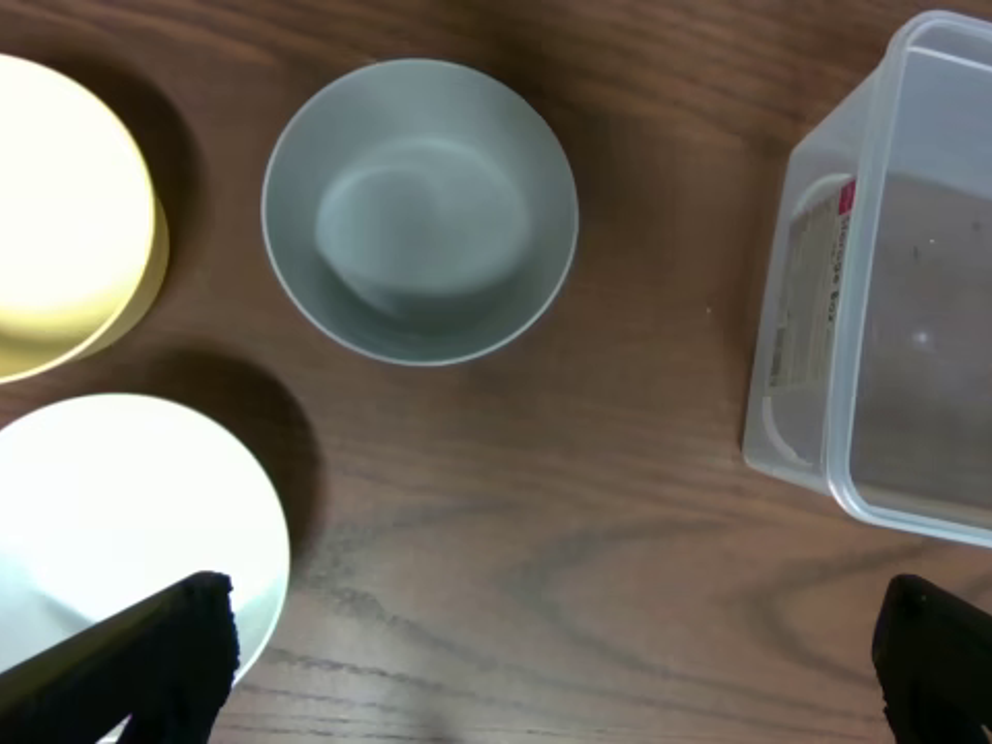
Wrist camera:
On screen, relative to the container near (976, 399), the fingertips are lower.
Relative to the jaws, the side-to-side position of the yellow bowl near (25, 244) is 9 inches left.
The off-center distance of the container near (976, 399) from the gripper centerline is 9 inches right.
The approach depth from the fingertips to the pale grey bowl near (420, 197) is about 9 inches.
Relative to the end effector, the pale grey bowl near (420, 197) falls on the left.
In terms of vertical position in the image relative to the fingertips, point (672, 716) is further down.
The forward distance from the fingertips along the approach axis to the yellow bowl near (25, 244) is 8 inches.
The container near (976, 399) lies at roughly 13 inches from the camera.
